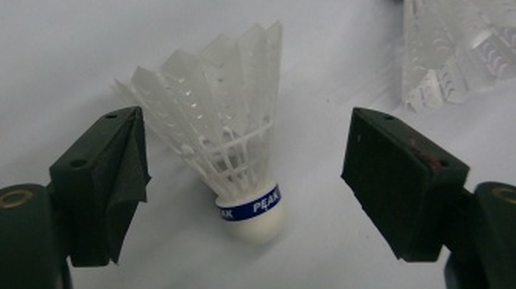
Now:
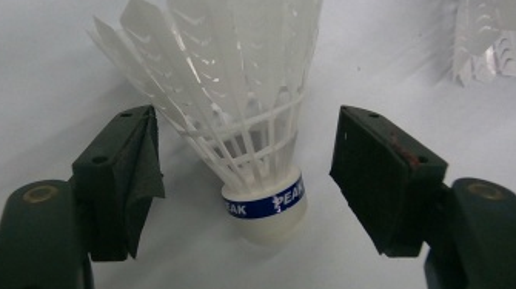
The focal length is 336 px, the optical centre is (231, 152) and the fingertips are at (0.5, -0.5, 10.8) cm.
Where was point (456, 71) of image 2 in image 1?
[405, 100]
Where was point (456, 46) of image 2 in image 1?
[402, 81]
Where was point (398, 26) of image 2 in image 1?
[357, 67]
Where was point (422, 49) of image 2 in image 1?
[379, 84]
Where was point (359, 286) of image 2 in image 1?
[339, 281]
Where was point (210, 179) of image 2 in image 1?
[204, 193]
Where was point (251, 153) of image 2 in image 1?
[232, 169]
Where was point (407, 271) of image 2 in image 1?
[382, 267]
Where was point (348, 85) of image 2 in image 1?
[320, 114]
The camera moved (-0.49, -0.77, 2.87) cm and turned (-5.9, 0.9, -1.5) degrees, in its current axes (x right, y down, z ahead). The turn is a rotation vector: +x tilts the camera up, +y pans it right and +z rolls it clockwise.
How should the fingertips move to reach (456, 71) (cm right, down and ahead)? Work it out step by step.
Match in image 1: (405, 100)
Lens distortion: small
Without the rotation = (405, 100) rotated by (5.9, -0.9, 1.5) degrees = (404, 69)
Parallax in x = 404 − 456 = -52 px
Pixels from centre = 404 − 231 = 173 px
Depth = (focal length × move right − pixels from centre × move ahead) / parallax = (336 × (-0.49) − 173 × 2.87) / (-52) = (-164.64 − 496.51) / (-52) = -661.15 / (-52) = 12.7 cm
Right of the camera = (x − centre x) × depth / focal length = (456 − 231) × 12.7 / 336 = 8.5 cm
Down from the camera = (y − centre y) × depth / focal length = (71 − 152) × 12.7 / 336 = -3.1 cm
From the fingertips = (right, down, depth) − fingertips = (8.5, -3.1, 12.7) − (0.5, -0.5, 10.8) = (8.0, -2.6, 1.9) cm
If I closed now, would that point be between the fingertips? no
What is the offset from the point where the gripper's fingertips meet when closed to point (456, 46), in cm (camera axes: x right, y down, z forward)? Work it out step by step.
Match in image 1: (402, 81)
Lens distortion: small
Without the rotation = (402, 81) rotated by (5.9, -0.9, 1.5) degrees = (402, 49)
Parallax in x = 402 − 456 = -54 px
Pixels from centre = 402 − 231 = 171 px
Depth = (focal length × move right − pixels from centre × move ahead) / parallax = (336 × (-0.49) − 171 × 2.87) / (-54) = (-164.64 − 490.77) / (-54) = -655.41 / (-54) = 12.1 cm
Right of the camera = (x − centre x) × depth / focal length = (456 − 231) × 12.1 / 336 = 8.1 cm
Down from the camera = (y − centre y) × depth / focal length = (46 − 152) × 12.1 / 336 = -3.8 cm
From the fingertips = (right, down, depth) − fingertips = (8.1, -3.8, 12.1) − (0.5, -0.5, 10.8) = (7.6, -3.3, 1.3) cm
If I closed now, would that point be between the fingertips? no
